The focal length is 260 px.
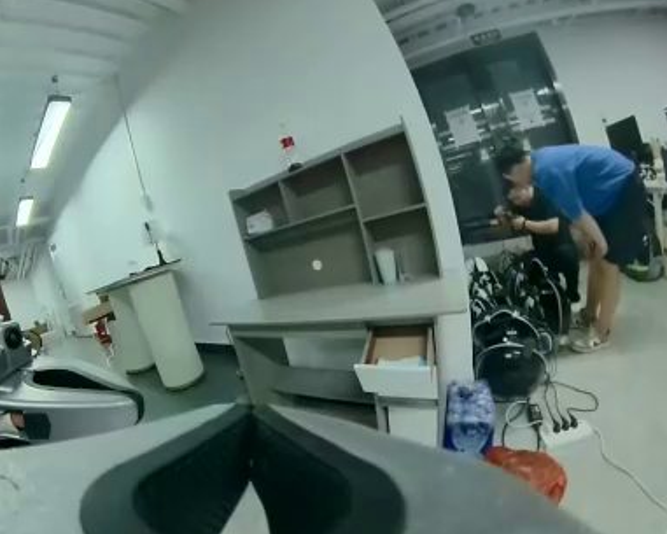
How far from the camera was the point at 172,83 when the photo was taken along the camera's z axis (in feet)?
4.486

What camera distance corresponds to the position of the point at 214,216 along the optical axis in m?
1.486

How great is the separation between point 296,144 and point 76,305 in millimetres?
1836

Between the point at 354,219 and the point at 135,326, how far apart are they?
1700 millimetres

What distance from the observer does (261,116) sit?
1.229 m

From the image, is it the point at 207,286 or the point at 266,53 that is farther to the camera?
the point at 207,286

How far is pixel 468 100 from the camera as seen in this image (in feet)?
10.940

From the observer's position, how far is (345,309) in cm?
91.7

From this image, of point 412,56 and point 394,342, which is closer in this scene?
point 394,342

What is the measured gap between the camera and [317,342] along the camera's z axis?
4.553 ft

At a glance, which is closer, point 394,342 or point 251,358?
point 394,342

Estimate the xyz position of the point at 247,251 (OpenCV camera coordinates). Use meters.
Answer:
(-0.444, -0.085, 1.329)

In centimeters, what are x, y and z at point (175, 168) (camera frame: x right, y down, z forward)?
(-103.9, -69.4, 151.7)

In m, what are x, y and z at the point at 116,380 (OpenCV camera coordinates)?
(-0.152, 0.085, 0.138)

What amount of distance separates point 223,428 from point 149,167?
7.214ft

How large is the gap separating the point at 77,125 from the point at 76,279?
2.291 meters

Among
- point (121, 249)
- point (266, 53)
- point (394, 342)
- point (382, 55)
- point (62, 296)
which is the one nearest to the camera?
point (394, 342)

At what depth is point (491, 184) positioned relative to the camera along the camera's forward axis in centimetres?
349.0

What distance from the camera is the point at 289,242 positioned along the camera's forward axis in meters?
1.353

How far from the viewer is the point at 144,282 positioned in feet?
3.977

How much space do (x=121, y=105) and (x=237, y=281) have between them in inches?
76.33

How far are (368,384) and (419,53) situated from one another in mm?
3879

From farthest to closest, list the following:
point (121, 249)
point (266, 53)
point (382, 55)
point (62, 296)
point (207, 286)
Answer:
1. point (62, 296)
2. point (121, 249)
3. point (207, 286)
4. point (266, 53)
5. point (382, 55)
